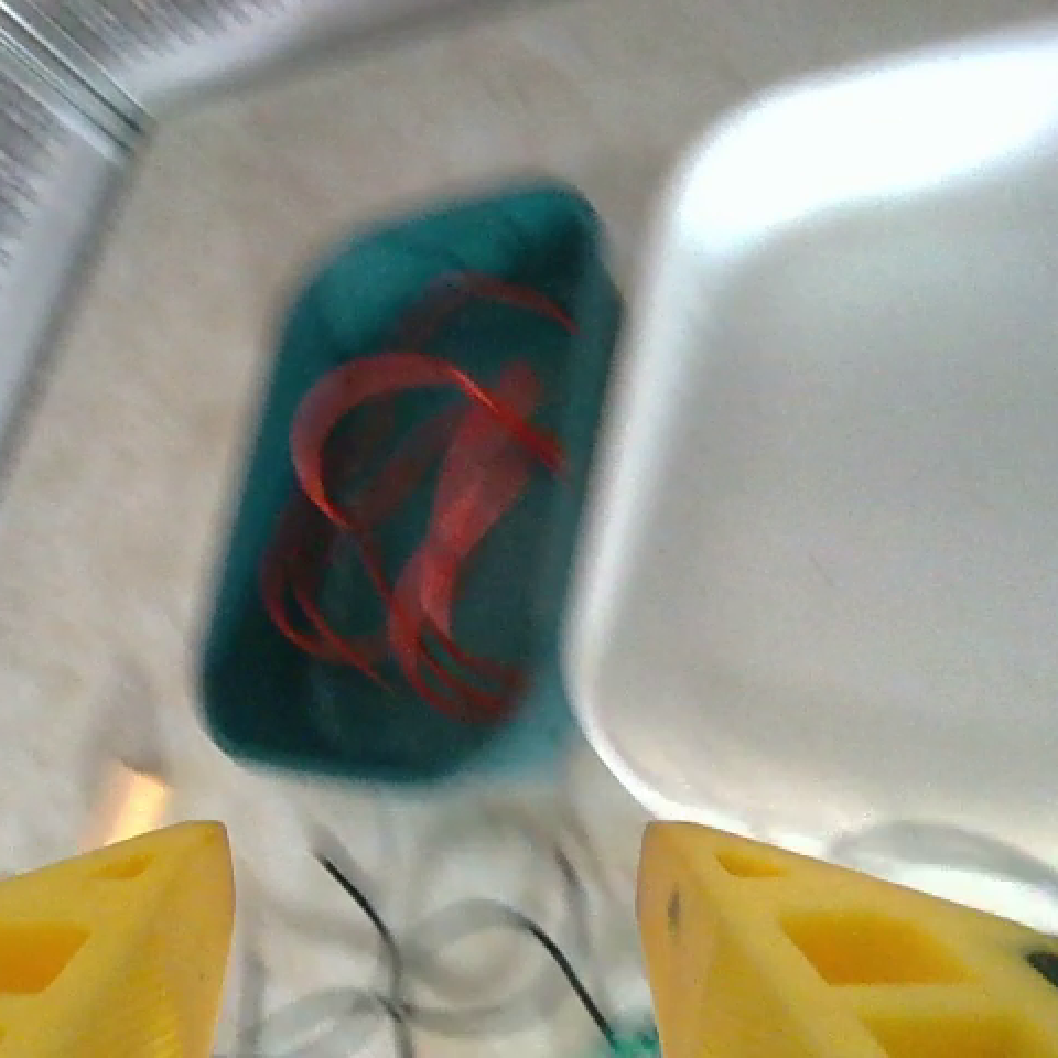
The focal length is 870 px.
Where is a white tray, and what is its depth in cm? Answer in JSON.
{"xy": [854, 607], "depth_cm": 28.7}
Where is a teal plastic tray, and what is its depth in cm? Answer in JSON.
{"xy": [281, 706], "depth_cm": 37.8}
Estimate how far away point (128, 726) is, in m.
0.466
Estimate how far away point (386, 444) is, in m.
0.426
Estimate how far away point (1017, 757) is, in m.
0.249
